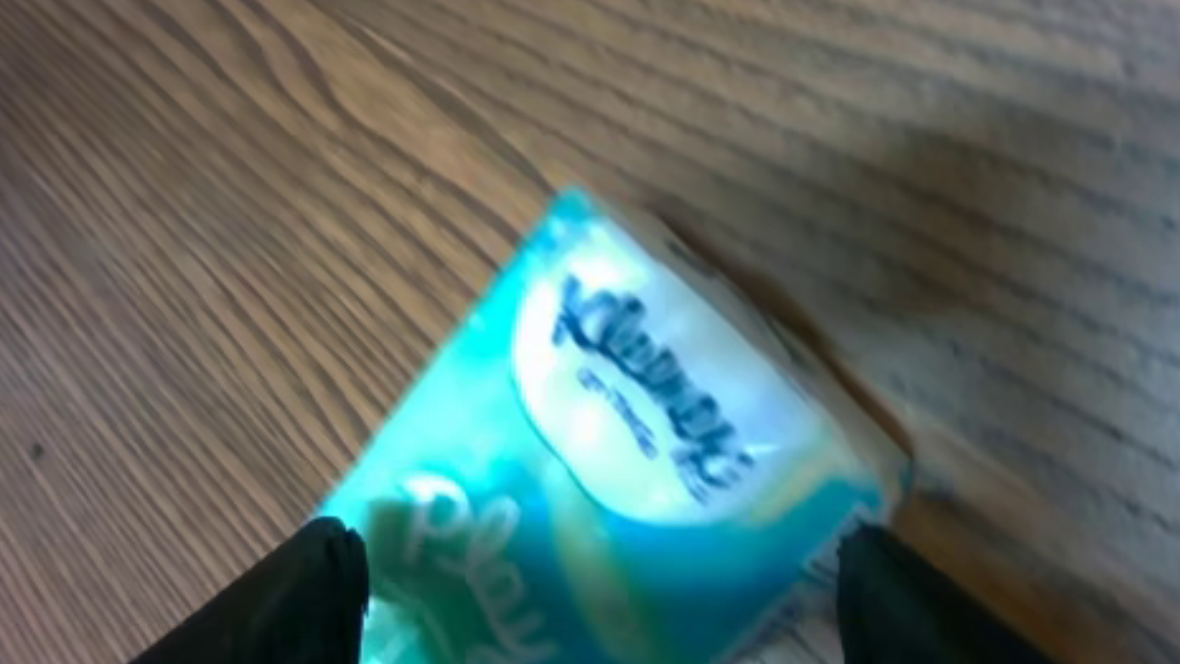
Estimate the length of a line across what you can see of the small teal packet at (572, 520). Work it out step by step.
Real size ≈ 5.0 cm
Endpoints: (409, 395), (738, 648)
Apparent size = √((738 - 409)² + (648 - 395)²) = 415 px
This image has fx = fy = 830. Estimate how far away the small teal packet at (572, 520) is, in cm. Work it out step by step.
Depth = focal length × real size / apparent size = 830 × 5.0 / 415 = 10.0 cm
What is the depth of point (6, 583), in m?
0.18
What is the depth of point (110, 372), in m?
0.17
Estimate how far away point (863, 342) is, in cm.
11.0
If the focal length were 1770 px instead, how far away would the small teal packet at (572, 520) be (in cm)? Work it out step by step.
Depth = focal length × real size / apparent size = 1770 × 5.0 / 415 = 21.3 cm
